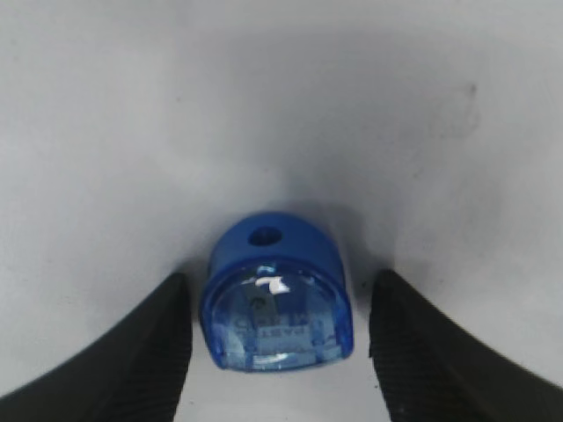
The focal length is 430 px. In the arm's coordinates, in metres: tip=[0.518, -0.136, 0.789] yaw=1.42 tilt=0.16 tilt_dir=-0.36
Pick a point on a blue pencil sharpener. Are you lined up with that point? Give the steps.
Blue pencil sharpener: at (274, 311)
Spot straight below the gripper: (279, 285)
Gap right in the picture ≈ -0.001 m
Gap up in the picture ≈ 0.010 m, ignoring height (the point only appears below the landing spot because of the viewpoint)
Picture right, in the arm's axes = (cos(yaw), sin(yaw)) = (cos(1.42), sin(1.42)) = (0.150, 0.989)
Picture up, in the arm's axes = (-sin(yaw), cos(yaw)) = (-0.989, 0.150)
Move = gap right · picture right + gap up · picture up = -0.001 · (0.150, 0.989) + 0.010 · (-0.989, 0.150) = (-0.010, 0.001) m
Goal = tip + move = (0.518, -0.136) + (-0.010, 0.001) = (0.508, -0.135) m
Distance to move = √((-0.010)² + 0.001²) = 0.010 m
Lined up (within 0.02 m)? 0.010 < 0.02, so yes
